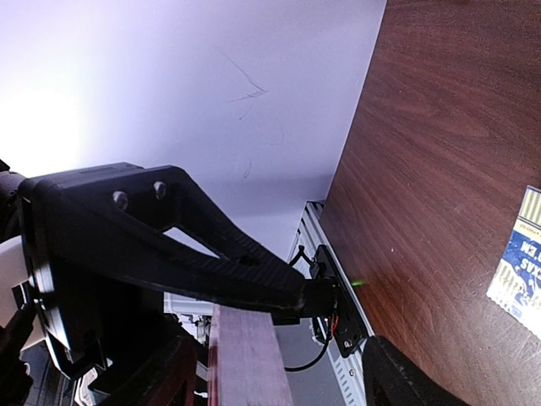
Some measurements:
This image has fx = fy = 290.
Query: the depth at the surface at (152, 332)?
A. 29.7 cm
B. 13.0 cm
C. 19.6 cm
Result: B
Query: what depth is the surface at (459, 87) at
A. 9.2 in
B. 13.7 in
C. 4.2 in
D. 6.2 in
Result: A
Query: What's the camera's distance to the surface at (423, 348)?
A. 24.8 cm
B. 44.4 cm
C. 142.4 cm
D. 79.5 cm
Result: A
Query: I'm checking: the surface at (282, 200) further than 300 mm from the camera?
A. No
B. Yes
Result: B
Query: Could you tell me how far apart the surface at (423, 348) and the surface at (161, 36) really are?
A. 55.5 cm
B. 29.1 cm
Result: A
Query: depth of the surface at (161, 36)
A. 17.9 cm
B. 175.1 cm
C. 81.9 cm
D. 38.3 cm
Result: D
